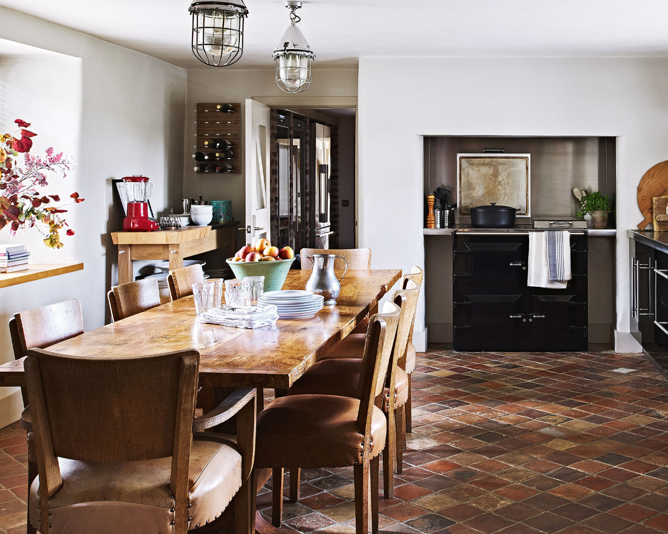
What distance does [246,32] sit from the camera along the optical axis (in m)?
5.97

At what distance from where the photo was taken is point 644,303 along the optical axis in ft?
20.6

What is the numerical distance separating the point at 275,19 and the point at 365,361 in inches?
126

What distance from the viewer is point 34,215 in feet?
17.5

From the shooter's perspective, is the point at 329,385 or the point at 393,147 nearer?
the point at 329,385

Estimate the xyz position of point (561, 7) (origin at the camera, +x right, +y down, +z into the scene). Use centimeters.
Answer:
(132, -151, 497)

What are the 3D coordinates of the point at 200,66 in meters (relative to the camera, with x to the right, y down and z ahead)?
(-1.16, -1.76, 7.72)

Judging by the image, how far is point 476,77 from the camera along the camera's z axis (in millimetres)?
7083

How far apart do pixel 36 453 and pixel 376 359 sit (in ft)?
3.62

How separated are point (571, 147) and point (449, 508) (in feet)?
15.7

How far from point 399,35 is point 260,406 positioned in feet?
12.2

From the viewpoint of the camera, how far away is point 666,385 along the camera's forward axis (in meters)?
5.67

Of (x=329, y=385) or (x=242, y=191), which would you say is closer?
(x=329, y=385)

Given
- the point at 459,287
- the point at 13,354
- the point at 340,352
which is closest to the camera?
the point at 340,352

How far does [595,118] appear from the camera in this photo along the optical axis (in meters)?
7.01

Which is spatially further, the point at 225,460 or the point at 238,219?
the point at 238,219

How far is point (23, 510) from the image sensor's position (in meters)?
3.62

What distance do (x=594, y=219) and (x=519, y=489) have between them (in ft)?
12.9

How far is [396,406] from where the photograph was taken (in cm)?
360

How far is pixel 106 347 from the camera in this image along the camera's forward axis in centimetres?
297

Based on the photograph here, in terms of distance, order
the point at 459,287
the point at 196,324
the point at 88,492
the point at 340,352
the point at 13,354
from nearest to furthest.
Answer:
the point at 88,492 < the point at 196,324 < the point at 340,352 < the point at 13,354 < the point at 459,287

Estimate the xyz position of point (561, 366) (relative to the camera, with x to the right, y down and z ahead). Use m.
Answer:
(1.73, 0.76, 6.37)

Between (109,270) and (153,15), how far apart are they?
201 centimetres
